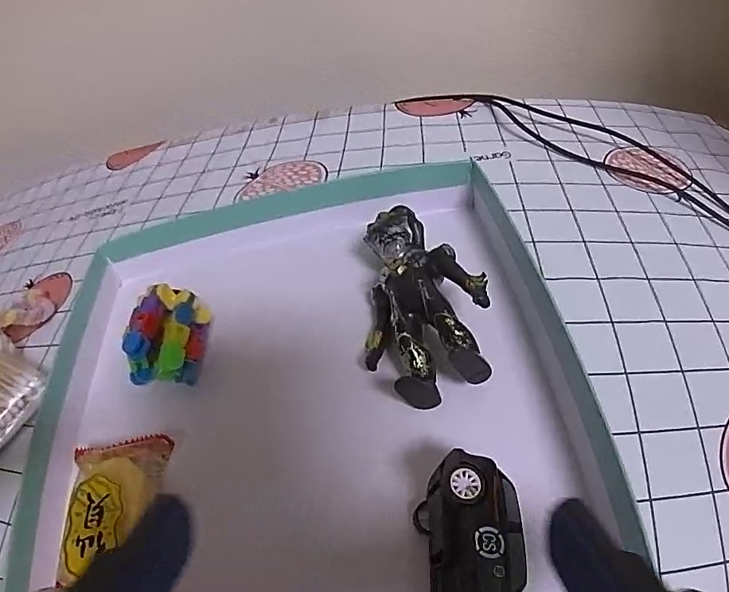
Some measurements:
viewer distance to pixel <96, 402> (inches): 9
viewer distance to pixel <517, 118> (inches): 13
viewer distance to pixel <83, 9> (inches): 15
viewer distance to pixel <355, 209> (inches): 11
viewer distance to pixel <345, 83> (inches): 17
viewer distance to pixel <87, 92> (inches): 18
